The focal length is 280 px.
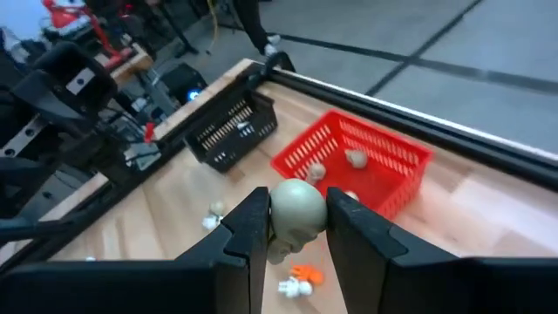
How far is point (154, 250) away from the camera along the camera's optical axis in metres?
0.428

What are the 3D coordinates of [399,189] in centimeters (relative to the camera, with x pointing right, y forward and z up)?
(11.5, 26.6, -3.2)

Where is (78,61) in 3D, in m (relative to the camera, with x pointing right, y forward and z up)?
(-0.186, 0.262, 0.087)

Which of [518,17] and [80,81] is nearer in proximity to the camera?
[80,81]

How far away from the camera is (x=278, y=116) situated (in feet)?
1.731

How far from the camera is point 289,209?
0.096 meters

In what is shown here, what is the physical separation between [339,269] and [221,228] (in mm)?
42

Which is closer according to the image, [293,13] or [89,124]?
[89,124]

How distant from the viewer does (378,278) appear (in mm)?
65

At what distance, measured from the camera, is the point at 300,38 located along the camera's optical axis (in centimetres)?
279.9

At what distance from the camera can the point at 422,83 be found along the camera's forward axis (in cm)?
162.5

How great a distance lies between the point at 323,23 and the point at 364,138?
109.50 inches

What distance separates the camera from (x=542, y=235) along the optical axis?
235 millimetres

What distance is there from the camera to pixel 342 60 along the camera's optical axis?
2.149m

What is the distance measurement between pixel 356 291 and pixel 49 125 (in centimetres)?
27.8

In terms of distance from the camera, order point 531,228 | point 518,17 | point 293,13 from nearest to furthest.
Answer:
point 531,228, point 518,17, point 293,13

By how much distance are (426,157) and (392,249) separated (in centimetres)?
23.3

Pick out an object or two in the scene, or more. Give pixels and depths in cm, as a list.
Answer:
- beige-grey skull [296,209]: 9.6 cm
